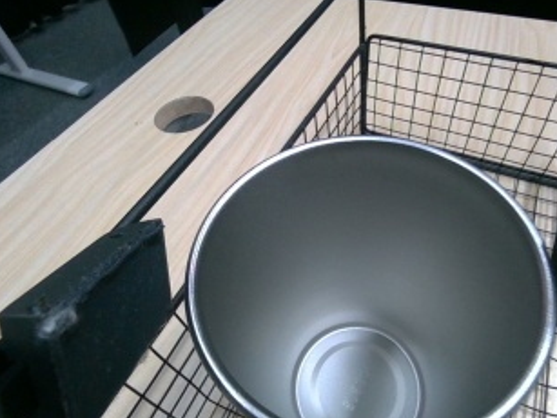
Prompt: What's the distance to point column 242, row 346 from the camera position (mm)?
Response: Close to 120 millimeters.

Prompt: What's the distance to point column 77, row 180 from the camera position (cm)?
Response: I'd estimate 30.5 centimeters.

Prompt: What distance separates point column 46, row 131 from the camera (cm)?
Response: Looks like 147.1 centimeters.

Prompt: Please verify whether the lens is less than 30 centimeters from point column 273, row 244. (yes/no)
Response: Yes

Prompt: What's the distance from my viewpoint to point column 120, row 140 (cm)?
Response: It's 32.8 centimeters away.

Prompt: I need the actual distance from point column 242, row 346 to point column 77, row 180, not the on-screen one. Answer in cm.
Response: They're about 23.7 centimeters apart.

